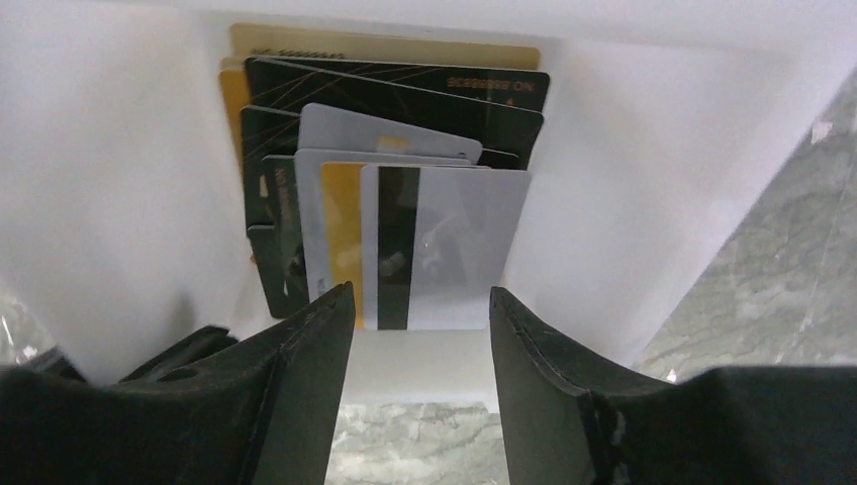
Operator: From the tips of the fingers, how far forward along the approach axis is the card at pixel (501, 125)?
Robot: Around 0.033 m.
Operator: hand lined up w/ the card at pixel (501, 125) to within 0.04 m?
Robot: Nope.
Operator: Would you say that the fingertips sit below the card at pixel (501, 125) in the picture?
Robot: Yep.
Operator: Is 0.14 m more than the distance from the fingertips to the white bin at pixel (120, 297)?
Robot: Yep.
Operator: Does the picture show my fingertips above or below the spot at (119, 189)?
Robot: Below.
